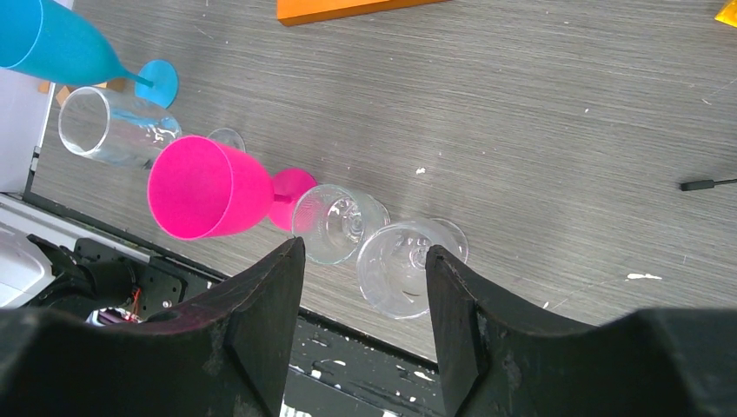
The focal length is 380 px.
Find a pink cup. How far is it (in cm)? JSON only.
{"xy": [210, 184], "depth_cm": 34.7}
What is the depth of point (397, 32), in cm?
42.0
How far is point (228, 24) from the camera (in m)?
0.49
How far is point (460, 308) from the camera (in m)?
0.09
